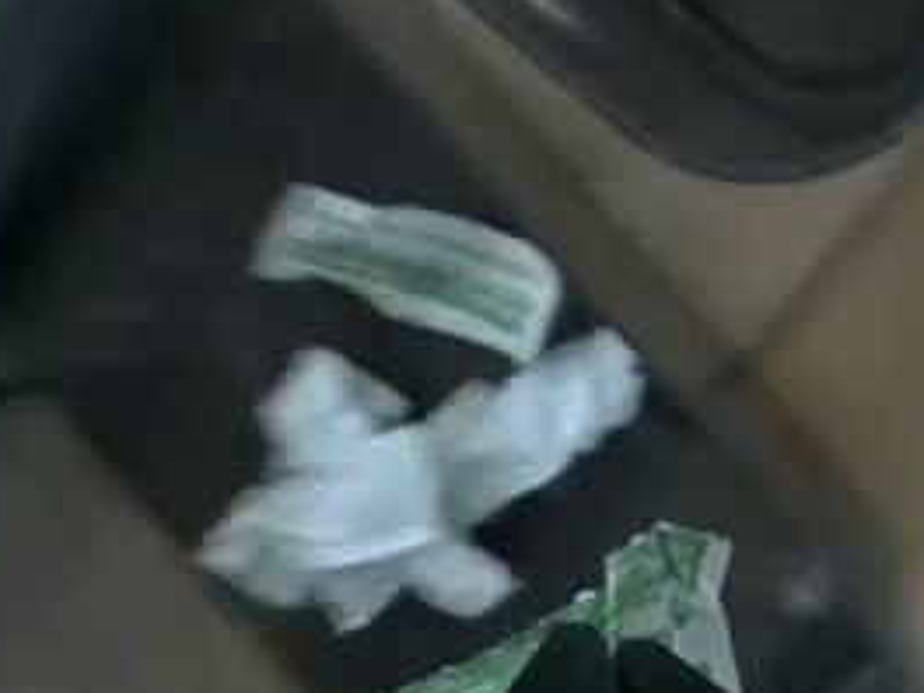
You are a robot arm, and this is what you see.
> Would the green strip make it through a 1 centimetre-wide passage?
No
> Find the distance between the crumpled white packet and the camera. [centimeters] Leave out the unit.
22.9
> From this vantage point, how far off is the green strip? [centimeters] Leave out the unit.
21.8
> Between the green strip seen at (411, 274) and the crumpled white packet seen at (407, 491), how far is it? [centimeters] Leave out the unit.
4.3
